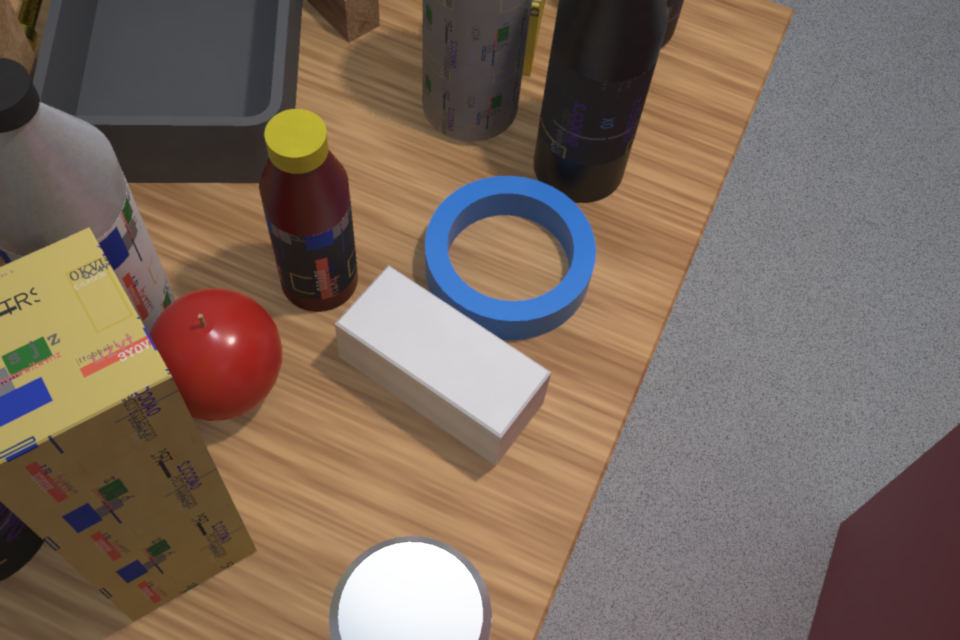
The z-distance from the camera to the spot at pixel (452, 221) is 62.5 cm.
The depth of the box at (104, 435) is 36.3 cm.
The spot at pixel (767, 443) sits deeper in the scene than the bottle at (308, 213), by 95.6 cm.
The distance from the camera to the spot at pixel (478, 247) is 64.5 cm.
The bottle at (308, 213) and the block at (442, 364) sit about 10.7 cm from each other.
